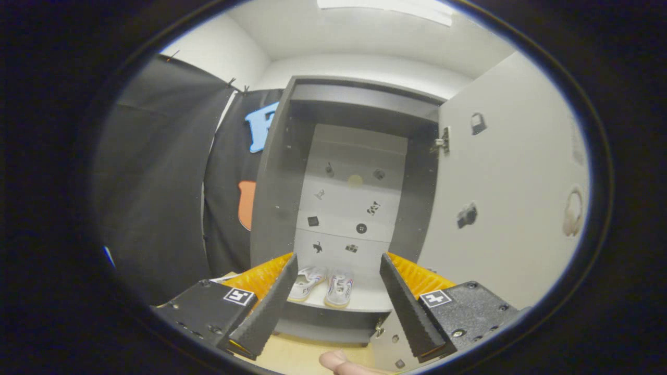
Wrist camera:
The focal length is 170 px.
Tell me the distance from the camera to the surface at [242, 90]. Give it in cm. 86.7 cm.
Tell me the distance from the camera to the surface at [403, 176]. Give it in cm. 57.1 cm.
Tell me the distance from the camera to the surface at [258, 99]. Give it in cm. 85.5 cm.
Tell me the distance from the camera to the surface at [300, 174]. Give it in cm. 54.4 cm.
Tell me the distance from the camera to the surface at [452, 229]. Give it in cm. 22.7 cm.
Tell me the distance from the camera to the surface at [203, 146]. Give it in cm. 74.3 cm.
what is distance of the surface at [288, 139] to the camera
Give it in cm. 40.1 cm.
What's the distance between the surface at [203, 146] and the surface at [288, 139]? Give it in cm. 78.5 cm.
